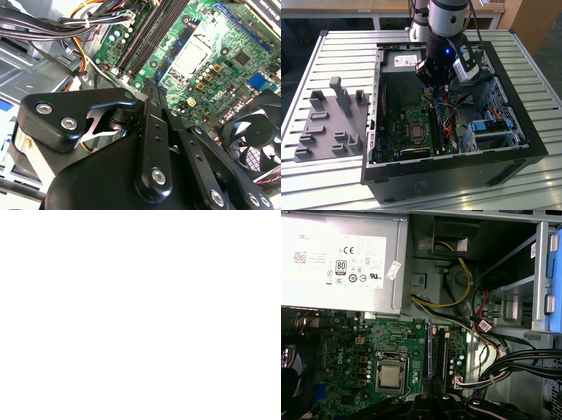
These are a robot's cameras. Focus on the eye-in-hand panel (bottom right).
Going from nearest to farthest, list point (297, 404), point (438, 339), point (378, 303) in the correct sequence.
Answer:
point (378, 303) → point (297, 404) → point (438, 339)

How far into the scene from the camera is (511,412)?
0.092 m

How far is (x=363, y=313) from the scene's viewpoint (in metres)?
0.285

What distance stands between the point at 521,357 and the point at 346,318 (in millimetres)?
256

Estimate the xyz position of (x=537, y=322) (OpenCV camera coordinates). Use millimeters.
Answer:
(93, 5, 137)

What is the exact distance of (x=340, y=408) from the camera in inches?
10.93

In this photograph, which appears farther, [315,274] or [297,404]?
[297,404]

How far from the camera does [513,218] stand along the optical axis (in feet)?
0.435

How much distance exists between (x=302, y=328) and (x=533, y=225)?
278 millimetres

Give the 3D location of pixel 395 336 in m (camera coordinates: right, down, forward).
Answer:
(-0.041, 0.031, 0.281)

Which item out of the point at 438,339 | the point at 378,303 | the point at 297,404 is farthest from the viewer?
the point at 438,339

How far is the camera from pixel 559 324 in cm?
12.8

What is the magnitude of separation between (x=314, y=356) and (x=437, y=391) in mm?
183

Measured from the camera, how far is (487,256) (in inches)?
9.51

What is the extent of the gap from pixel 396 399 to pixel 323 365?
0.755 ft

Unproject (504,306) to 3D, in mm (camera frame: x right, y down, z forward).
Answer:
(139, -17, 288)

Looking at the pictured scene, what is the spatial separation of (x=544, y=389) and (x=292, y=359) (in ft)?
1.249

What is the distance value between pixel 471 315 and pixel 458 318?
26 mm

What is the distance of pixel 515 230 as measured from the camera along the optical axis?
154mm

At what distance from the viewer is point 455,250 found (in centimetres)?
14.4

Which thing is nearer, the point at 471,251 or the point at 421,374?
the point at 471,251

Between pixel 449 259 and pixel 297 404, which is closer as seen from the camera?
pixel 297 404

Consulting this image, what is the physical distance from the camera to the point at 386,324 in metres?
0.282
